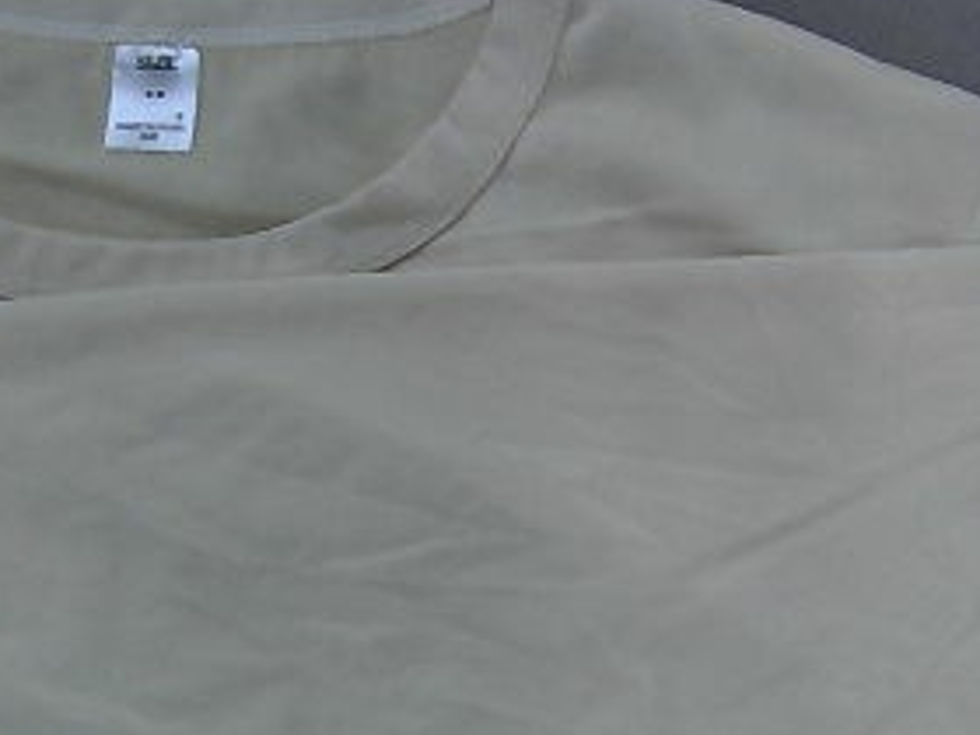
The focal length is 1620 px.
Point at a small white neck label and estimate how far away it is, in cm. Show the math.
Position in the image: (152, 75)
Edges: (152, 47), (152, 148)
Size in pixels = 148 − 47 = 101 px
True size ≈ 2.5 cm
Distance from the camera = focal length × true size / size in pixels = 1620 × 2.5 / 101 = 40.1 cm
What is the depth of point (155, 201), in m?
0.376
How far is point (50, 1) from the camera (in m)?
0.384
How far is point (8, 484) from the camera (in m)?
0.369
